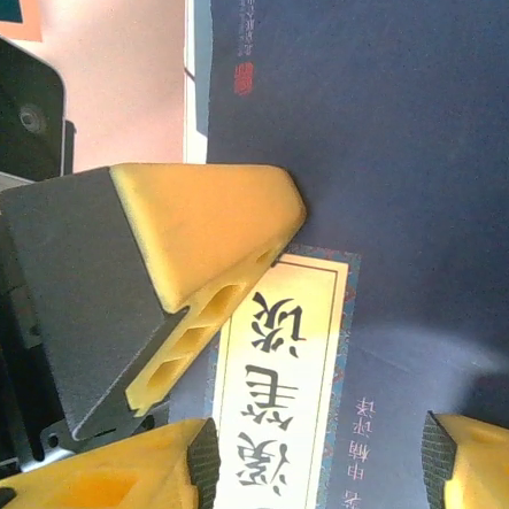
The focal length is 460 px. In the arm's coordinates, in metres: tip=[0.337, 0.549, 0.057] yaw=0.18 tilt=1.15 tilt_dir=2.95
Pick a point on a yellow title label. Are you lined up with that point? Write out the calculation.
Yellow title label: at (278, 417)
Where the gripper would land, going straight down: (385, 423)
Gap right in the picture ≈ -0.020 m
Gap up in the picture ≈ -0.003 m
Picture right, in the arm's axes = (cos(yaw), sin(yaw)) = (cos(0.18), sin(0.18)) = (0.984, 0.179)
Picture up, in the arm's axes = (-sin(yaw), cos(yaw)) = (-0.179, 0.984)
Move = gap right × picture right + gap up × picture up = -0.020 × (0.984, 0.179) + (-0.003) × (-0.179, 0.984) = (-0.019, -0.007) m
New position = tip + move = (0.337, 0.549) + (-0.019, -0.007) = (0.318, 0.542) m
Length of the move = √((-0.019)² + (-0.007)²) = 0.02025 m
Lined up (within 0.02 m)? 0.02025 ≥ 0.02, so no
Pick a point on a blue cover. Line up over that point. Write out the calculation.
Blue cover: at (461, 164)
Where the gripper would land, going straight down: (385, 423)
Gap right in the picture ≈ 0.012 m
Gap up in the picture ≈ 0.055 m
Picture right, in the arm's axes = (cos(yaw), sin(yaw)) = (cos(0.18), sin(0.18)) = (0.984, 0.179)
Picture up, in the arm's axes = (-sin(yaw), cos(yaw)) = (-0.179, 0.984)
Move = gap right × picture right + gap up × picture up = 0.012 × (0.984, 0.179) + 0.055 × (-0.179, 0.984) = (0.002, 0.056) m
New position = tip + move = (0.337, 0.549) + (0.002, 0.056) = (0.339, 0.605) m
Length of the move = √(0.002² + 0.056²) = 0.056 m
Lined up before the move (within 0.02 m)? 0.056 ≥ 0.02, so no
